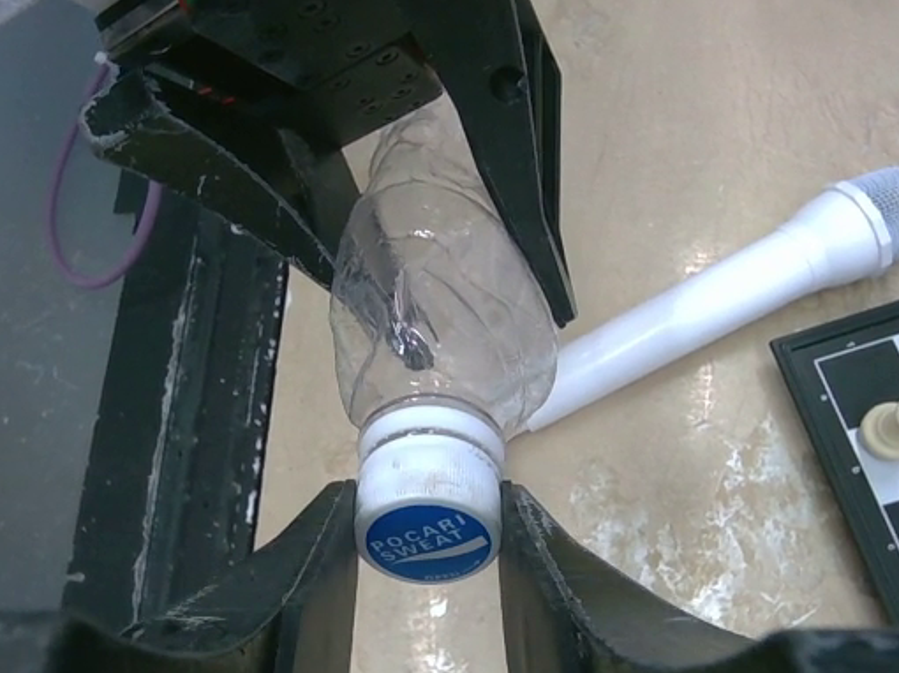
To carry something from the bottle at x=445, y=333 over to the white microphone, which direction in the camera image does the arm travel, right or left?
Right
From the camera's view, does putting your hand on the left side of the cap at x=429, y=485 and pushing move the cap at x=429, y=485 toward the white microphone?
Yes
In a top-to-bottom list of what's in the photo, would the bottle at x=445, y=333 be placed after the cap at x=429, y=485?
No
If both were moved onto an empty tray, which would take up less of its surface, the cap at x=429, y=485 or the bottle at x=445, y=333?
The cap
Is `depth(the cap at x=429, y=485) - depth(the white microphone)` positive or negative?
Negative
